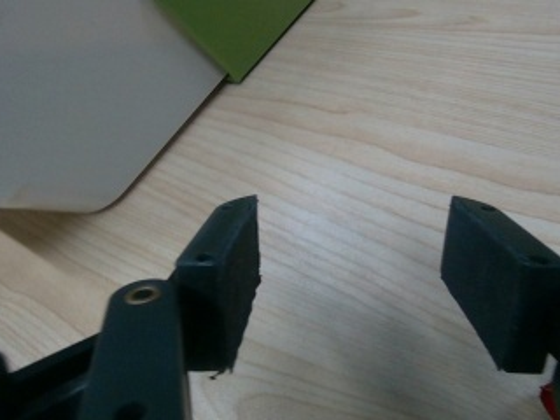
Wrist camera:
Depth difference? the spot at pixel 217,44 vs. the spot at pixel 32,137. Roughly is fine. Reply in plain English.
Looks like 5cm.
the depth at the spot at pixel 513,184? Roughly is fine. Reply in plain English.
The depth is 14cm.
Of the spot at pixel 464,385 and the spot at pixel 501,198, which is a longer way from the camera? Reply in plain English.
the spot at pixel 501,198
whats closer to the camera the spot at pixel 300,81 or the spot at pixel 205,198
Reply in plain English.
The spot at pixel 205,198 is nearer.
